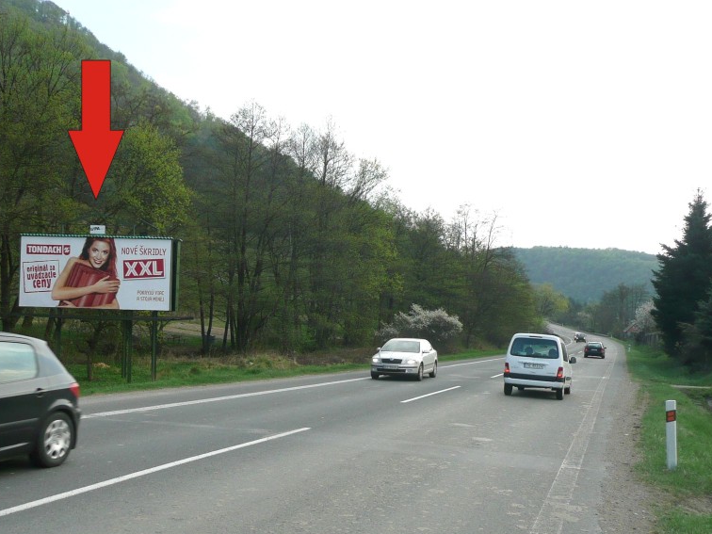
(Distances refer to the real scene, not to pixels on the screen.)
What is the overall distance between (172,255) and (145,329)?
1849 centimetres

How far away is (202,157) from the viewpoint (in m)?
41.6

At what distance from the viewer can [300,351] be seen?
150 feet

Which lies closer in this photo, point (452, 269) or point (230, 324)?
point (230, 324)

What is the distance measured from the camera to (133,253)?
21.6 m

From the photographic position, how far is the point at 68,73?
3082cm

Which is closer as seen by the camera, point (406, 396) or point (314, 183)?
point (406, 396)

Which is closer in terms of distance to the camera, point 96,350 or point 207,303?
point 96,350

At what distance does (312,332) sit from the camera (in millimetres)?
46796

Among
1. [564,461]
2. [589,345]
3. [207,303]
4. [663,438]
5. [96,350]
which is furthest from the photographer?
[589,345]

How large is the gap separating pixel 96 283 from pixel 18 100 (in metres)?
9.44

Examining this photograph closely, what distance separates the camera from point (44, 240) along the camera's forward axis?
68.7 feet

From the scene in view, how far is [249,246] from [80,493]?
37492 mm

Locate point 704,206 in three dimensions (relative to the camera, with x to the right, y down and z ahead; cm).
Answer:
(2270, -387, 4616)

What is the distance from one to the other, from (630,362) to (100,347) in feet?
137

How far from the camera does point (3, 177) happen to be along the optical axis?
2379 centimetres

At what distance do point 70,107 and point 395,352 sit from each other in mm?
16654

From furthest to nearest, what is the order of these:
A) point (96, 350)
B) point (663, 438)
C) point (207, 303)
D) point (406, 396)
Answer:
point (207, 303) → point (96, 350) → point (406, 396) → point (663, 438)

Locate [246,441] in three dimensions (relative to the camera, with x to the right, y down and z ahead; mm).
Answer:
(-1697, 2690, 10331)

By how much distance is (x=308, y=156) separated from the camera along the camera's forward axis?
153 feet

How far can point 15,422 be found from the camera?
7102mm

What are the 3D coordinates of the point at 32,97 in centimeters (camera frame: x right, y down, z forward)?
(-1254, -656, 2609)

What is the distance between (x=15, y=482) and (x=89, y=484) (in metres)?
0.76
